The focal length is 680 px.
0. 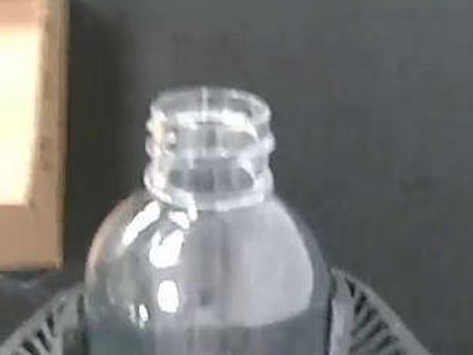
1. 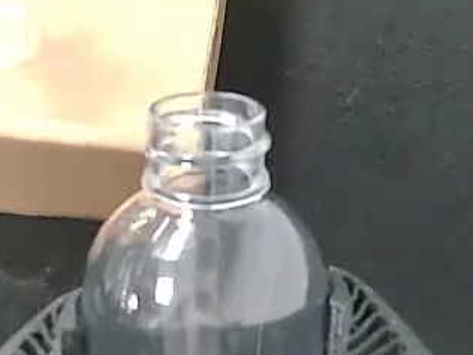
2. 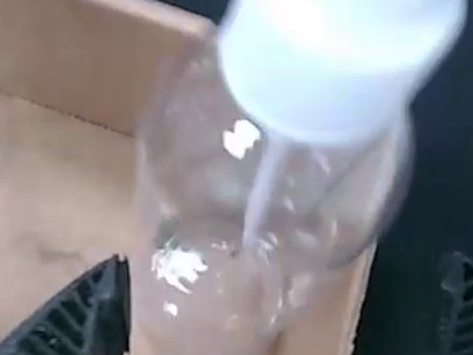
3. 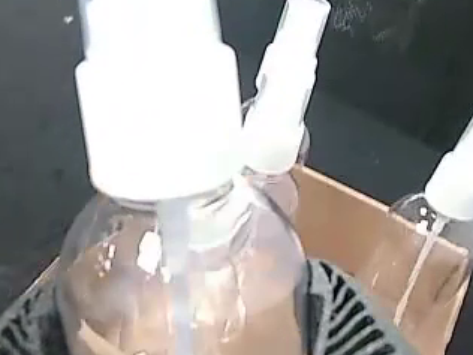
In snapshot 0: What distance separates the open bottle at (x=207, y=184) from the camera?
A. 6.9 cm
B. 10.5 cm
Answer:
B. 10.5 cm
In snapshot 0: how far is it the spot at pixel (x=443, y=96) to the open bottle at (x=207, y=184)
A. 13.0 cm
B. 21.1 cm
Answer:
B. 21.1 cm
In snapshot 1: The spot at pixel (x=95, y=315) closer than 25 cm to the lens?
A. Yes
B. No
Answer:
A. Yes
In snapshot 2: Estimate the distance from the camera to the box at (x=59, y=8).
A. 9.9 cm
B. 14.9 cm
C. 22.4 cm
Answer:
B. 14.9 cm
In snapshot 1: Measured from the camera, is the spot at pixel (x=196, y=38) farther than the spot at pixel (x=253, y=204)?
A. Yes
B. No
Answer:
A. Yes
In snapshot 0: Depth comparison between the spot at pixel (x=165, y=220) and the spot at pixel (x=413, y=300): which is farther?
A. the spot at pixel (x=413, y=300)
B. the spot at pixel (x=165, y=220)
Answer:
A. the spot at pixel (x=413, y=300)
